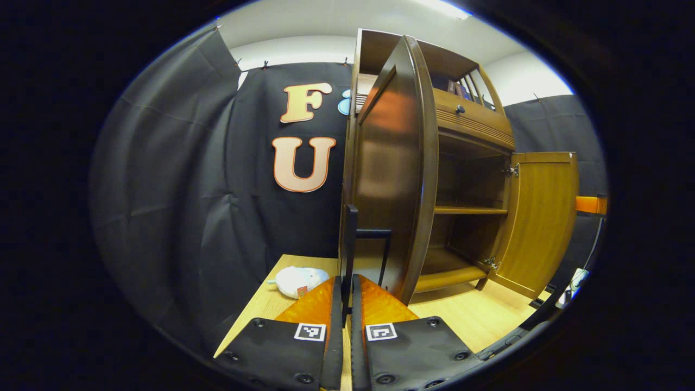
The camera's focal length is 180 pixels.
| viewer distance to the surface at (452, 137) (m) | 0.376 |
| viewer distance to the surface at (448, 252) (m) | 0.647 |
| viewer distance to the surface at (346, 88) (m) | 0.833 |
